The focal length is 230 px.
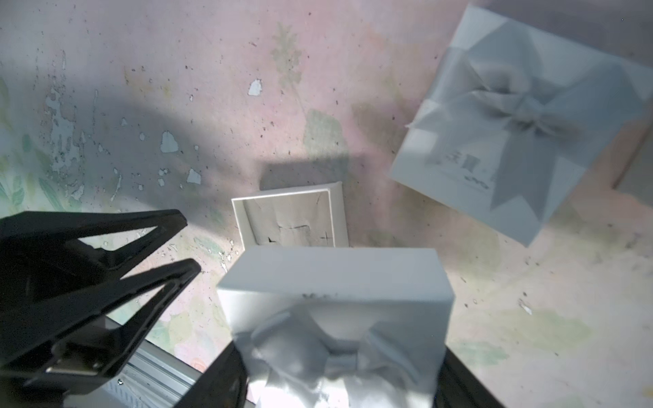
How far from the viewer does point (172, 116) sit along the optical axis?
0.196 meters

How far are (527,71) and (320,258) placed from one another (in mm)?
109

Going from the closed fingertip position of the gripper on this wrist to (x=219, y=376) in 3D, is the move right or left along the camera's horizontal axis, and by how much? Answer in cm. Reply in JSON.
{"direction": "left", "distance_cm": 3.5}

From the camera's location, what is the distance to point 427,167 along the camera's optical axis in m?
0.115

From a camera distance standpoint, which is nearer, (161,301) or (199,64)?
(161,301)

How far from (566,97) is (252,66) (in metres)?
0.174

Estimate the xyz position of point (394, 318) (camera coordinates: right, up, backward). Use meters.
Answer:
(0.018, -0.027, -0.063)

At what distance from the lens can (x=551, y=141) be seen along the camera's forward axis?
96 millimetres

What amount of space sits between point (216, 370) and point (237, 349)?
10mm

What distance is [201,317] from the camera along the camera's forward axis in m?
0.250

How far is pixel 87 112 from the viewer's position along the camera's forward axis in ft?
0.744

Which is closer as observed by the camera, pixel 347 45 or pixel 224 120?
pixel 347 45

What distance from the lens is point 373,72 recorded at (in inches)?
5.61

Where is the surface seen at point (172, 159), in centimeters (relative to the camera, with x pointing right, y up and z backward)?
(-14.3, 4.3, -20.8)

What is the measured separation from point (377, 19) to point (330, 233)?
13.0 centimetres

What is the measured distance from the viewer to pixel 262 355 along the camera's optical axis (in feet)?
0.235

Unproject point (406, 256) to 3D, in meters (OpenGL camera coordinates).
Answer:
(0.025, -0.014, -0.075)

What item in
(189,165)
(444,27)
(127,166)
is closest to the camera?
(444,27)

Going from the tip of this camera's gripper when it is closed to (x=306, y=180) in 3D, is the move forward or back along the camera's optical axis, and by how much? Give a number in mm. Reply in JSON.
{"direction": "forward", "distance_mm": 77}

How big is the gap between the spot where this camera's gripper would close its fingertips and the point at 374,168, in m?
0.103

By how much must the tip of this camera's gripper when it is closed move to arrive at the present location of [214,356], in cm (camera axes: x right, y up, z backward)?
(-13.2, -10.3, -16.5)

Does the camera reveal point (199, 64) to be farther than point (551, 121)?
Yes

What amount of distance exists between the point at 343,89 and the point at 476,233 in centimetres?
12.1

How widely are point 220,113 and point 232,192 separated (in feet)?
0.195

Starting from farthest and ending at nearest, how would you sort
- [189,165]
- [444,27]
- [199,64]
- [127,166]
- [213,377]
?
[127,166]
[189,165]
[199,64]
[444,27]
[213,377]

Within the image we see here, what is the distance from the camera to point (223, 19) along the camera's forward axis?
163 mm

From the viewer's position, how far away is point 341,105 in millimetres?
152
